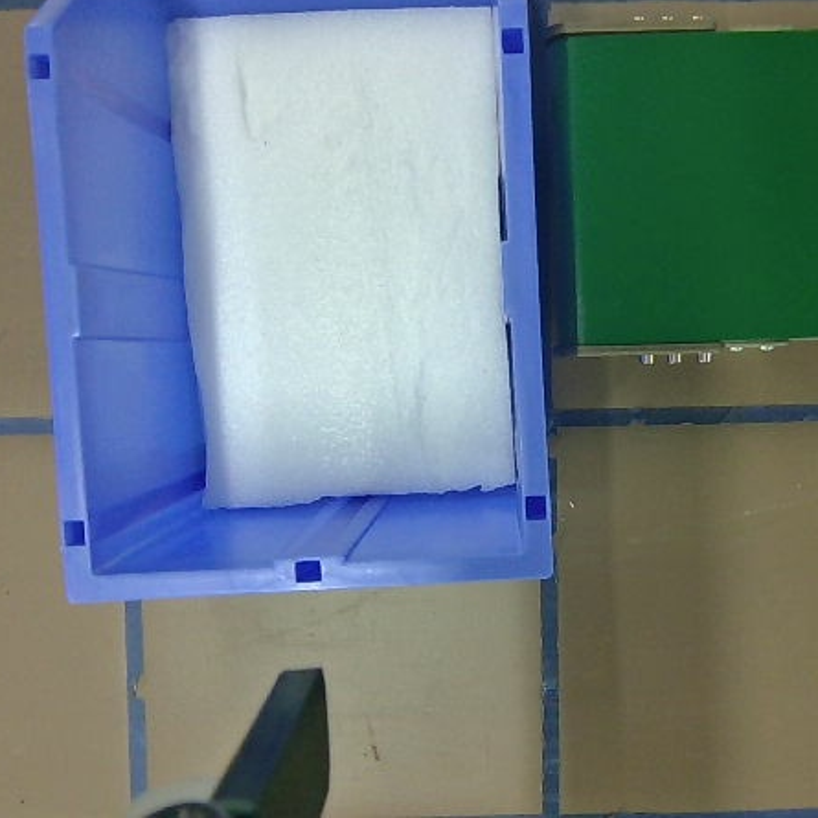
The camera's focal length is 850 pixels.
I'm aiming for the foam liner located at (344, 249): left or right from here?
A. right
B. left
B. left
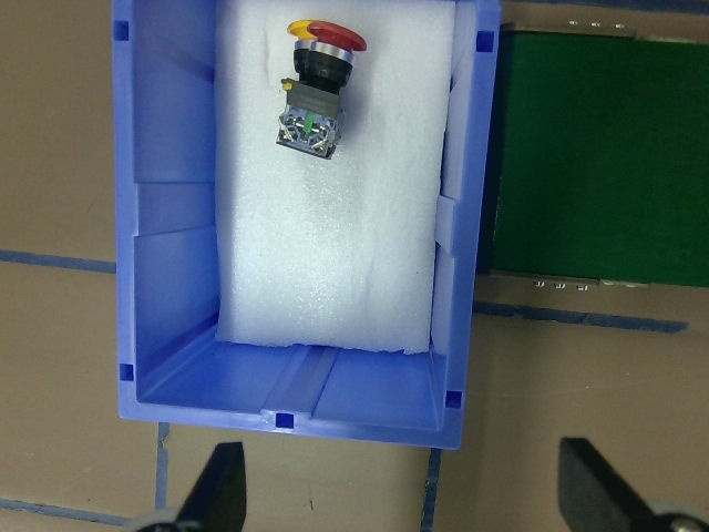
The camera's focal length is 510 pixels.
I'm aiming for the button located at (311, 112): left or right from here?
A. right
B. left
B. left
